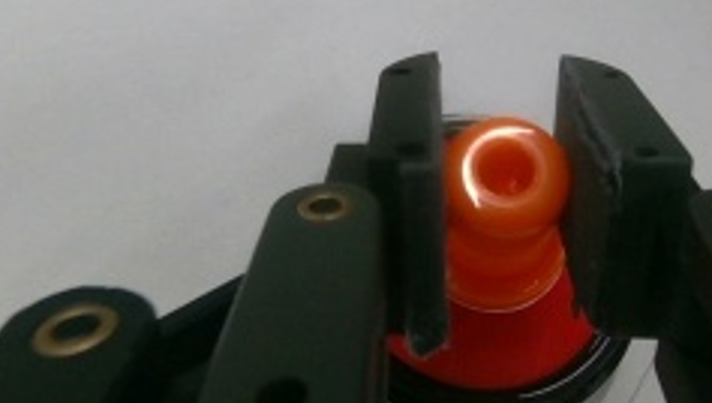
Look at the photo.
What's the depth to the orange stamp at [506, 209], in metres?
0.095 metres.
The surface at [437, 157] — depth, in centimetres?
8.0 centimetres.
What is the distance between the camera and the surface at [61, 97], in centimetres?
16.0 centimetres.
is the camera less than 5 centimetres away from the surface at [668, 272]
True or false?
False.
